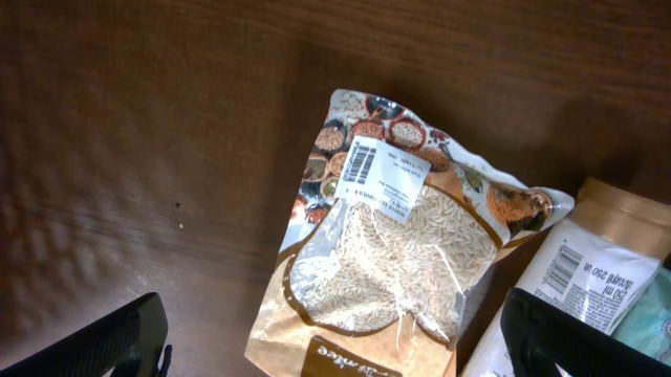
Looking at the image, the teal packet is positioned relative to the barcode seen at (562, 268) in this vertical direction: down.
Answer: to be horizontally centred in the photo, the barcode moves left.
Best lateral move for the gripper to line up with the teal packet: right.
